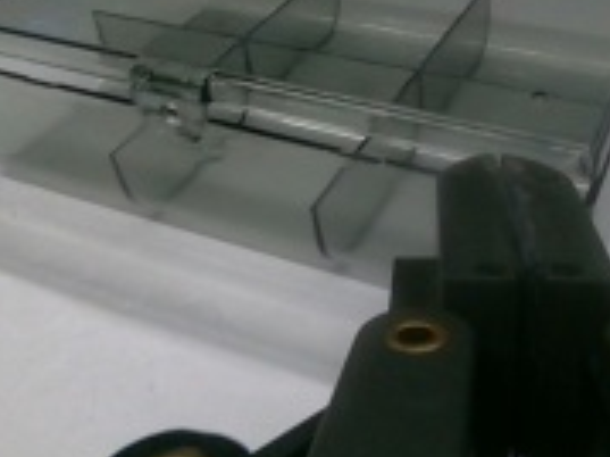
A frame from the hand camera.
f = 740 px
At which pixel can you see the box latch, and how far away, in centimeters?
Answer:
168,97, 16.5 centimeters
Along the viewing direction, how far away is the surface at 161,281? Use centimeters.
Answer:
19.9
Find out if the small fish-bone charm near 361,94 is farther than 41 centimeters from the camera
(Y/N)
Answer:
not in frame
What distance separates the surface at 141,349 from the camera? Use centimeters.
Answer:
18.4
